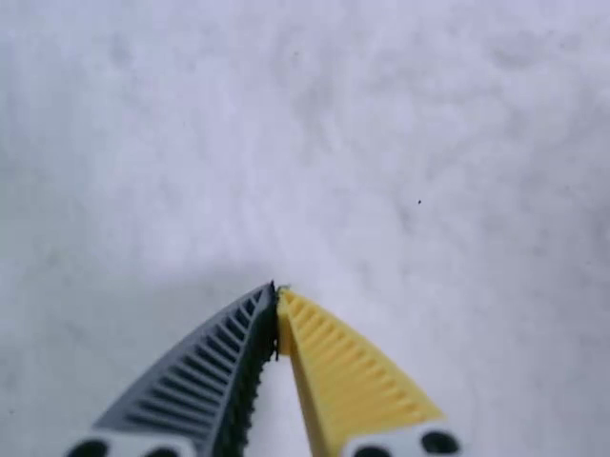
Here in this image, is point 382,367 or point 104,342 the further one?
point 104,342

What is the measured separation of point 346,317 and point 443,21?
108 millimetres

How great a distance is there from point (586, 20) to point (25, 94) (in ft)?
0.656

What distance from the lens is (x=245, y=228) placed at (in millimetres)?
145

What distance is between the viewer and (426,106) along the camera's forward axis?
0.148m

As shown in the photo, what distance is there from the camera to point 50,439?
0.457 feet

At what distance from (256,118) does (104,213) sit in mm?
62

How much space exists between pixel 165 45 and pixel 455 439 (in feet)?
0.493

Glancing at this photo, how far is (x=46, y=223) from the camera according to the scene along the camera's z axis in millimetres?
148

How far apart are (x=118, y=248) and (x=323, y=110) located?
0.276ft

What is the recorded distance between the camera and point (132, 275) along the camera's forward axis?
14.5cm

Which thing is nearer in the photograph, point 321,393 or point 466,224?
point 321,393

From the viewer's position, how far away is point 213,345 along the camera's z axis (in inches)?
3.94

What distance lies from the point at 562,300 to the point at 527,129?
57 mm

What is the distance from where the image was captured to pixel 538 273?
139 millimetres

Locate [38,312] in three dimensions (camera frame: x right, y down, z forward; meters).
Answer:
(-0.089, 0.028, 0.144)

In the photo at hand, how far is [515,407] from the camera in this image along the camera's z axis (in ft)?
0.441

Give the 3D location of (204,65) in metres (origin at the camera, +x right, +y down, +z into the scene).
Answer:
(-0.036, -0.058, 0.153)

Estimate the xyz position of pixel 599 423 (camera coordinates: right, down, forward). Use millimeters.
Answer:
(91, 60, 133)

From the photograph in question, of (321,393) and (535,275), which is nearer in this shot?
(321,393)

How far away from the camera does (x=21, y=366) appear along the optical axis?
143 mm
